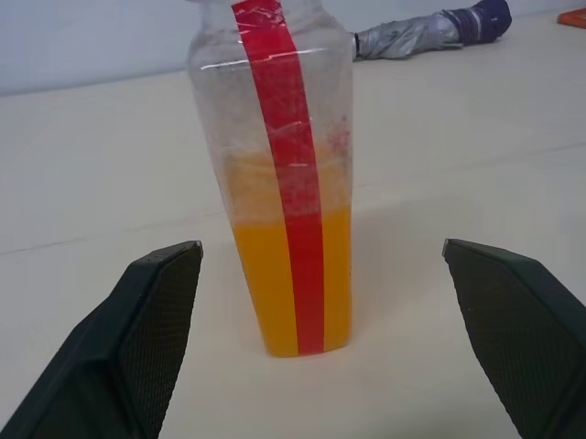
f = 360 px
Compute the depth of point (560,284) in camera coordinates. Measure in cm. 6.9 centimeters.
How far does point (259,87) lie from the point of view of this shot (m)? 0.102 meters.
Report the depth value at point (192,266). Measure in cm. 9.4 centimeters.
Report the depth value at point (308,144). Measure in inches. 4.4 inches.
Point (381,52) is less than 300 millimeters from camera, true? No.
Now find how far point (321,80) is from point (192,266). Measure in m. 0.063 meters.
